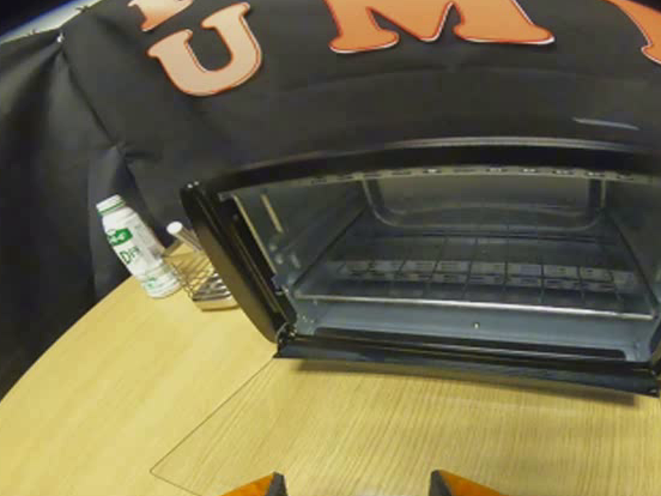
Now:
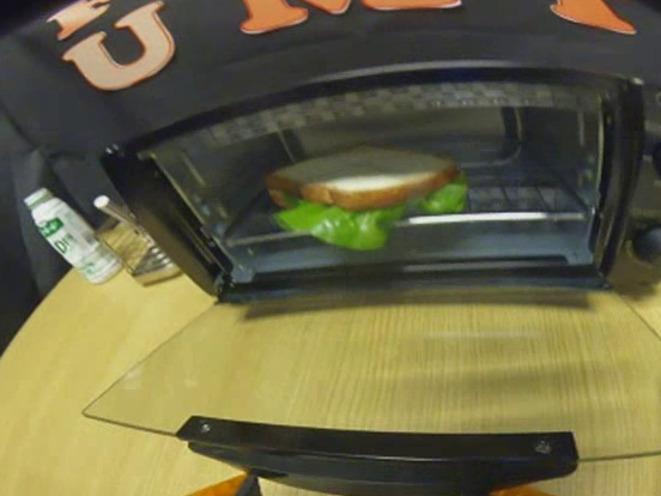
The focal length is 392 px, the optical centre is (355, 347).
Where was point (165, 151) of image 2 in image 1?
[247, 193]
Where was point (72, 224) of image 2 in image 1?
[141, 237]
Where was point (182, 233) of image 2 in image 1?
[252, 278]
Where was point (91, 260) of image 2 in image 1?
[154, 275]
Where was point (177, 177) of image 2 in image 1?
[256, 222]
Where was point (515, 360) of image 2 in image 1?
[552, 448]
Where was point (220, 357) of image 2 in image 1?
[269, 404]
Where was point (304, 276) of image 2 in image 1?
[364, 338]
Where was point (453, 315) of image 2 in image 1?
[501, 396]
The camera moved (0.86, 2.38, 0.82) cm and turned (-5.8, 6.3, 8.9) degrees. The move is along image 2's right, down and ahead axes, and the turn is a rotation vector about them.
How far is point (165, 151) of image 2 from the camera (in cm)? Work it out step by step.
In image 1: (247, 193)
Lens distortion: too large to triangulate
Depth ~ 20.3 cm
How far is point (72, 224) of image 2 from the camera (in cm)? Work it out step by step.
In image 1: (141, 237)
Lens distortion: too large to triangulate
Depth ~ 41.2 cm
